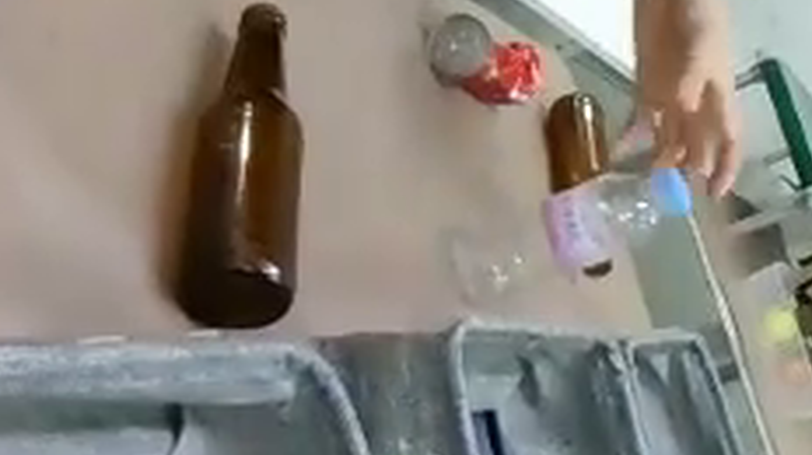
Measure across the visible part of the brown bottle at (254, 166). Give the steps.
Physical size ≈ 5.1 cm
Edge pixels: (193, 163), (298, 169)
Apparent size = √((298 - 193)² + (169 - 163)²) = 105 px
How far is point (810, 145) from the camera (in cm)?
227.7
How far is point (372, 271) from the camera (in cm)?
75.9
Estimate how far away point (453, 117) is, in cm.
98.8
